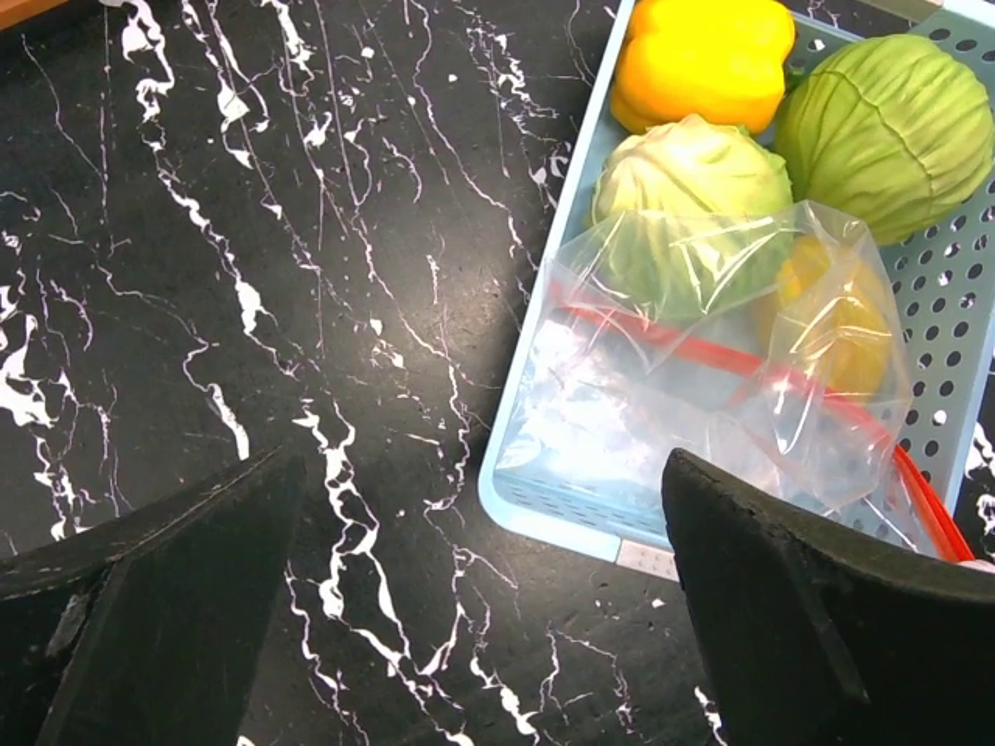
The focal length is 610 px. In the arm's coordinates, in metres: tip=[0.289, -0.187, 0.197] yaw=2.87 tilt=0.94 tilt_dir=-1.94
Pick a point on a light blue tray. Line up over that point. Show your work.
Light blue tray: at (941, 272)
Spot straight below the gripper: (441, 432)
Gap right in the image ~ 0.252 m
Gap up in the image ~ 0.083 m
Image right, in the arm's axes = (cos(yaw), sin(yaw)) = (cos(2.87), sin(2.87)) = (-0.963, 0.268)
Image up, in the arm's axes = (-sin(yaw), cos(yaw)) = (-0.268, -0.963)
Move = gap right * image right + gap up * image up = 0.252 * (-0.963, 0.268) + 0.083 * (-0.268, -0.963) = (-0.265, -0.012) m
New position = tip + move = (0.289, -0.187) + (-0.265, -0.012) = (0.024, -0.199) m
Distance to move = sqrt((-0.265)**2 + (-0.012)**2) = 0.265 m
Lined up before moving (within 0.02 m)? 0.265 >= 0.02, so no
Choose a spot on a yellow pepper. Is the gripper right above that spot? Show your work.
Yellow pepper: at (706, 58)
Spot straight below the gripper: (441, 432)
Gap right in the image ~ 0.121 m
Gap up in the image ~ 0.178 m
Image right, in the arm's axes = (cos(yaw), sin(yaw)) = (cos(2.87), sin(2.87)) = (-0.963, 0.268)
Image up, in the arm's axes = (-sin(yaw), cos(yaw)) = (-0.268, -0.963)
Move = gap right * image right + gap up * image up = 0.121 * (-0.963, 0.268) + 0.178 * (-0.268, -0.963) = (-0.164, -0.139) m
New position = tip + move = (0.289, -0.187) + (-0.164, -0.139) = (0.125, -0.326) m
Distance to move = sqrt((-0.164)**2 + (-0.139)**2) = 0.215 m
Lined up (within 0.02 m)? 0.215 >= 0.02, so no
